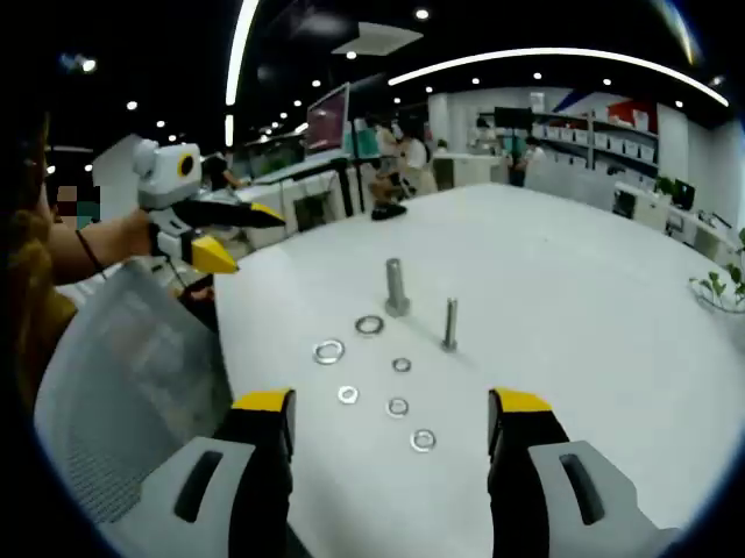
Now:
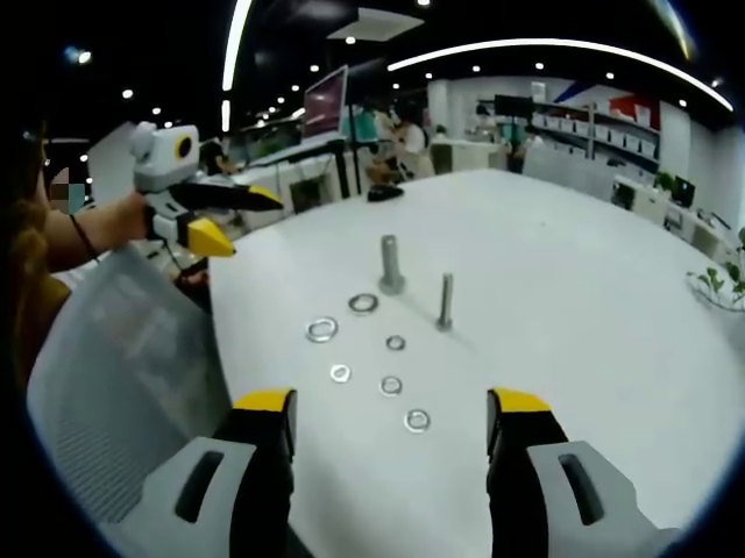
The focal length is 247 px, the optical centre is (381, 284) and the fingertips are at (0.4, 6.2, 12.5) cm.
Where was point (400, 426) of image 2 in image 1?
[406, 445]
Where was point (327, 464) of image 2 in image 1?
[328, 472]
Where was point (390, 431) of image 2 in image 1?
[396, 451]
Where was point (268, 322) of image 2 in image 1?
[274, 342]
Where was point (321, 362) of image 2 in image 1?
[329, 383]
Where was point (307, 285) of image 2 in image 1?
[313, 306]
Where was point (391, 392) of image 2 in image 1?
[398, 413]
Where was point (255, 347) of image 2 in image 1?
[262, 366]
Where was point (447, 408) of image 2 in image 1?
[453, 428]
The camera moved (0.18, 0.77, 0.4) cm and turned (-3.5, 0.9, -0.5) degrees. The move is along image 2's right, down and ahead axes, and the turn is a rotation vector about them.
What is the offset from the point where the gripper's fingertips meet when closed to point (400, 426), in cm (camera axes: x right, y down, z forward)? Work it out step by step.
Match in image 1: (406, 445)
Lens distortion: too large to triangulate
Depth by eye ≈ 15.7 cm
Right of the camera ≈ 1.4 cm
Down from the camera ≈ 10.3 cm
From the fingertips = (right, down, depth) − fingertips = (1.4, 10.3, 15.7) − (0.4, 6.2, 12.5) = (1.0, 4.1, 3.2) cm
Is that point where the fingertips would close? no
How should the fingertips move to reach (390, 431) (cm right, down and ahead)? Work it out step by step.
Match in image 1: (396, 451)
Lens distortion: too large to triangulate
Depth by eye ≈ 15.4 cm
Right of the camera ≈ 0.7 cm
Down from the camera ≈ 10.6 cm
From the fingertips = (right, down, depth) − fingertips = (0.7, 10.6, 15.4) − (0.4, 6.2, 12.5) = (0.3, 4.4, 2.9) cm
Is that point where the fingertips would close? no
